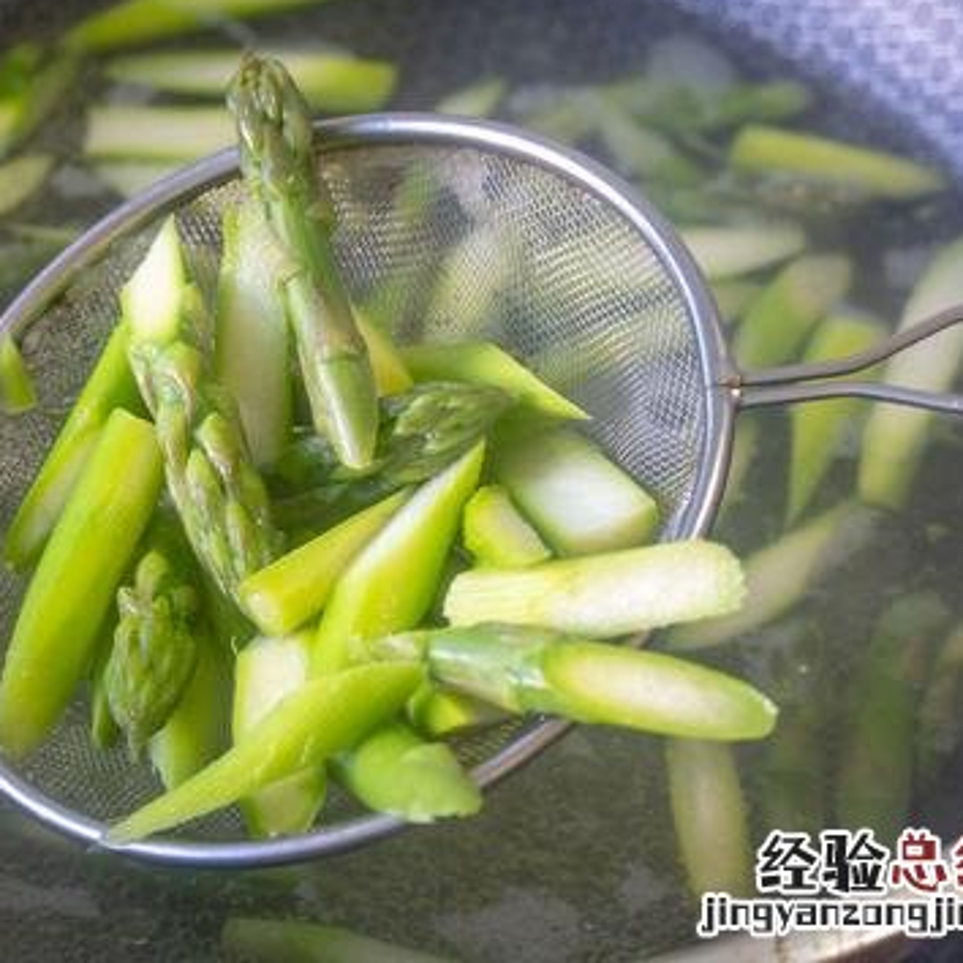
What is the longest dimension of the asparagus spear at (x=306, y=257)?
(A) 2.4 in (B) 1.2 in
(A)
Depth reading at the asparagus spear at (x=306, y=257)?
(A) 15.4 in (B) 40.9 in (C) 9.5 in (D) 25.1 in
(A)
